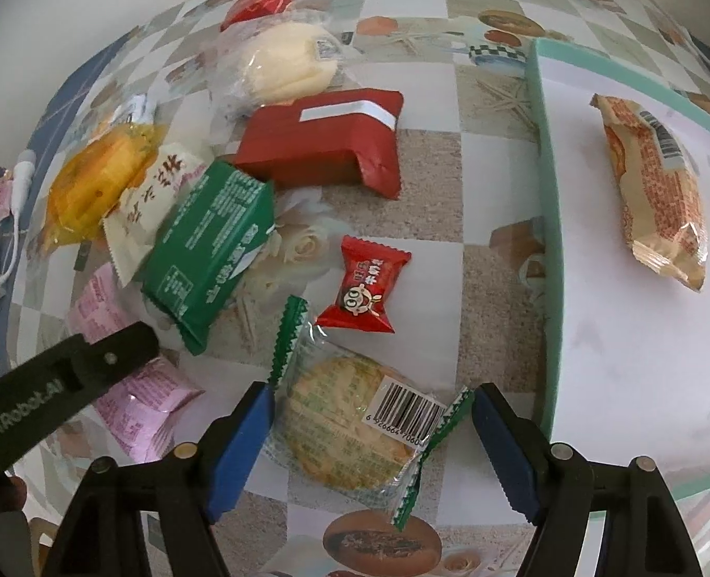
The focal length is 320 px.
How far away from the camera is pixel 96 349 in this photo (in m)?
0.09

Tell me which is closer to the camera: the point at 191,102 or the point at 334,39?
the point at 334,39

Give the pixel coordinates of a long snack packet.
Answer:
[657,188]

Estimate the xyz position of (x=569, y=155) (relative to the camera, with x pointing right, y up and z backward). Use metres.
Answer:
(0.110, 0.071, -0.129)

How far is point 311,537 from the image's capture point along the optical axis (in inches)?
4.49

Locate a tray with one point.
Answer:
[545, 193]

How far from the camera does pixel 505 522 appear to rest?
0.332 ft

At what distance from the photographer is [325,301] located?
13.7cm

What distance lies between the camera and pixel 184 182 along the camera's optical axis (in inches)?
5.76

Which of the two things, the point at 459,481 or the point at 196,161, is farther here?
the point at 196,161

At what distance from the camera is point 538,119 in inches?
4.72

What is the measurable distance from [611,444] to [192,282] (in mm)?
198

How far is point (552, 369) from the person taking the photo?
0.296ft

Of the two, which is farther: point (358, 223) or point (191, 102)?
point (191, 102)

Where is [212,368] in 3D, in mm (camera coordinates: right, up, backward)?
(-69, -38, -140)

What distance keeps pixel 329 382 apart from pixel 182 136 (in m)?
0.19

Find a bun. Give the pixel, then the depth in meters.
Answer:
[282, 63], 0.138 meters

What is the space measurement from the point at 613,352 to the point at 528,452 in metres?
0.08

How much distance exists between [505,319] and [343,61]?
0.597ft

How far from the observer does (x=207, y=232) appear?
127mm

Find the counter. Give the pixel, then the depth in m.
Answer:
(490, 183), 0.136 m

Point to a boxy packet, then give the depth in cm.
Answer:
(323, 141), 12.5 cm

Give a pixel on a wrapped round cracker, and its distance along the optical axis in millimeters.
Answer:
(349, 422), 116 millimeters
